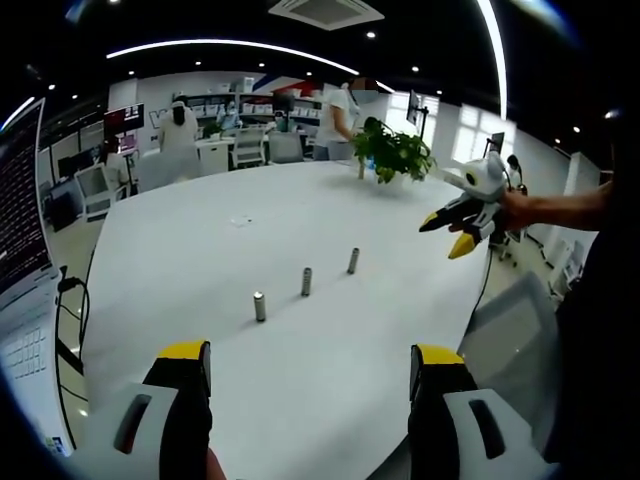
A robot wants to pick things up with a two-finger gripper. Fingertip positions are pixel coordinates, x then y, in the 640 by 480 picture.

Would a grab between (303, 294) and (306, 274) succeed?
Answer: Yes

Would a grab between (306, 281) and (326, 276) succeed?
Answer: No

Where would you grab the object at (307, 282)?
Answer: [[295, 286], [316, 281]]

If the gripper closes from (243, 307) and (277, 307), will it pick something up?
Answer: Yes

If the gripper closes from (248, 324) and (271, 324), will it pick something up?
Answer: No

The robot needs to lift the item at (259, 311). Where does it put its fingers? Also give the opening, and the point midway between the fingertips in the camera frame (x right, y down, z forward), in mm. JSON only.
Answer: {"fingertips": [[245, 306], [275, 313]], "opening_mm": 47, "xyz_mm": [-80, 88, 296]}

